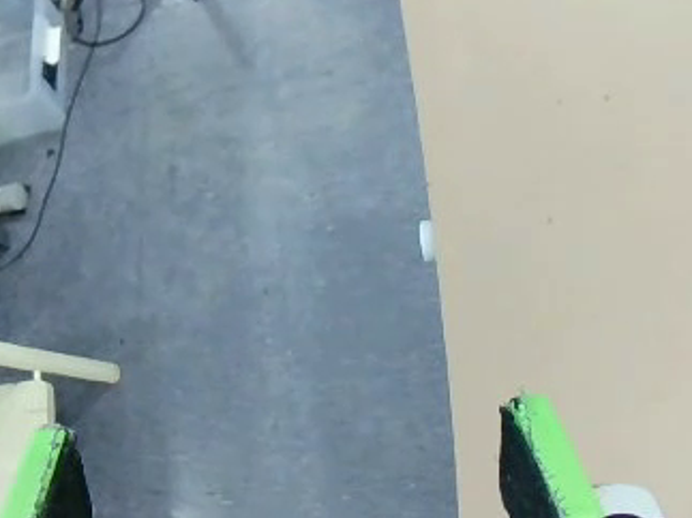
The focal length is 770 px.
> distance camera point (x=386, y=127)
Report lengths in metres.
Around 1.498 metres.
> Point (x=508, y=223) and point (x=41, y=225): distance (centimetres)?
Straight line: 135.9 centimetres.
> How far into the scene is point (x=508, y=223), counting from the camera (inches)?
Looks like 19.1 inches.
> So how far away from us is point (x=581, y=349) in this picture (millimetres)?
Looks like 453 millimetres.
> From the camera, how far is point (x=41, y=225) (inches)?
The camera is 63.2 inches from point (x=41, y=225).
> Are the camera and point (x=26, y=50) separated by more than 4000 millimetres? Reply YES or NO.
NO
